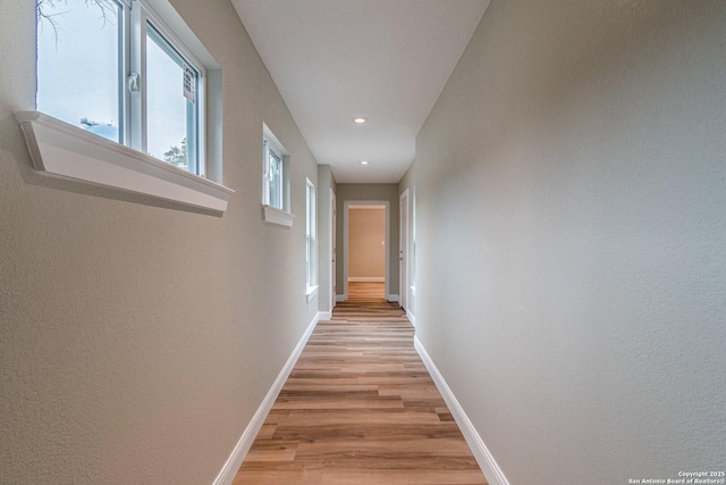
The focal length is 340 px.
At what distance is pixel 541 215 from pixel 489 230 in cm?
49

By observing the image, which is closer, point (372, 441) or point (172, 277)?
point (172, 277)

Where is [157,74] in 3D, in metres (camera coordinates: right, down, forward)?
(-0.76, -0.62, 1.25)

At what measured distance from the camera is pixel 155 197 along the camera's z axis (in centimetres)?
105

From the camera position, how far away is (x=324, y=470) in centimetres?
182

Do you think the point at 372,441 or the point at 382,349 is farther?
the point at 382,349

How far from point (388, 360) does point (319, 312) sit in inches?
80.3

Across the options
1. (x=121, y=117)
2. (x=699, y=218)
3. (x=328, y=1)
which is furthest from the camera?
(x=328, y=1)

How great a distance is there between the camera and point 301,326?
12.5 ft

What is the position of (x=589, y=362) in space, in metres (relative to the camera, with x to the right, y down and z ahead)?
(0.65, 0.34, 0.97)

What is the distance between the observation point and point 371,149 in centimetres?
447

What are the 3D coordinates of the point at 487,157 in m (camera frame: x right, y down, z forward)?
(0.64, -0.44, 1.74)

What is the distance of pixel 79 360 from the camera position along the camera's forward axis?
792 millimetres

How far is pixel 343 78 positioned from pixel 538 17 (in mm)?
1550

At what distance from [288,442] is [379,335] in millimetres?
2512

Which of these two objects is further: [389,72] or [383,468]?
[389,72]

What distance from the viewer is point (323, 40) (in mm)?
2039

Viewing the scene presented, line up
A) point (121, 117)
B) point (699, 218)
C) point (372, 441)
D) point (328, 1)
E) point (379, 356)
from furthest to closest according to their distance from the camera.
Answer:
point (379, 356) → point (372, 441) → point (328, 1) → point (121, 117) → point (699, 218)

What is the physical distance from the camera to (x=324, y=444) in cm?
204

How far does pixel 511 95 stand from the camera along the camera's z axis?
4.85ft

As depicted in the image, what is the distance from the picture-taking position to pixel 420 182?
12.2 ft

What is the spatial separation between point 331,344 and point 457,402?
6.76 ft

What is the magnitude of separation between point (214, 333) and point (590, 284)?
1.44 meters
